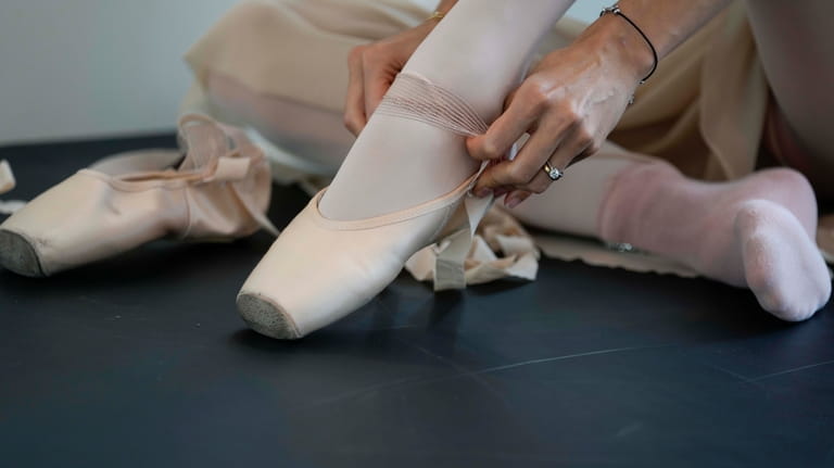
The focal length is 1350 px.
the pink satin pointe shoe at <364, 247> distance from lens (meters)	0.926
